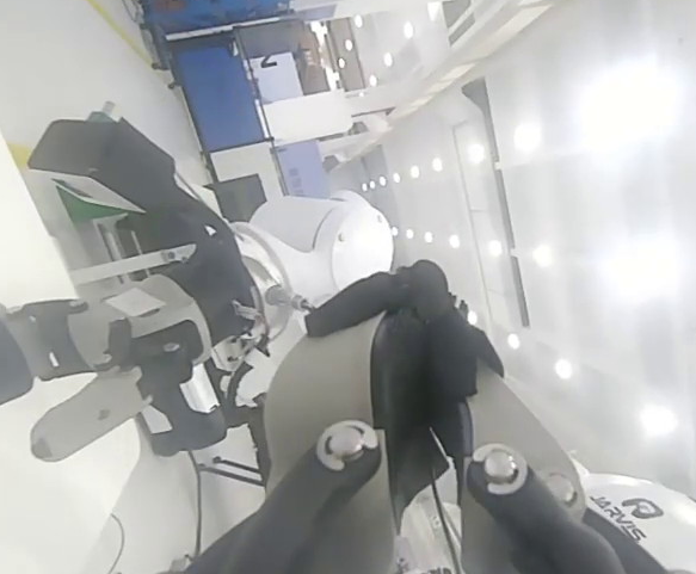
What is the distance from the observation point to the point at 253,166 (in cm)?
619.6

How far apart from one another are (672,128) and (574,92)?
1.266m

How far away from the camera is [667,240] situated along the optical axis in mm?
3383

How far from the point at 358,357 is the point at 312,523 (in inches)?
1.75

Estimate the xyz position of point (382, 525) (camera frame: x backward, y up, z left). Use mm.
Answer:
(-99, -47, -7)

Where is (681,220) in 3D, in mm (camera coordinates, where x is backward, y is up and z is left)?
(-3219, 431, -2195)

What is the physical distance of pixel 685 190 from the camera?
3.087m

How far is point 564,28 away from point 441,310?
4.956 metres

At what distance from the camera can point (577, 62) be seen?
4124 millimetres

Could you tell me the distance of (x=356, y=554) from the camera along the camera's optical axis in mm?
92

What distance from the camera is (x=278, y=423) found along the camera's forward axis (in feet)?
0.376

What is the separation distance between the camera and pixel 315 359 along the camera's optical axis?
0.413 feet

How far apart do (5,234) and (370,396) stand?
0.644 metres

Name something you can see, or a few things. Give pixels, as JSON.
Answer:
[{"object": "thin black zip tie", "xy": [456, 565]}]

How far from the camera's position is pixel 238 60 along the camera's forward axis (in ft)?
19.747
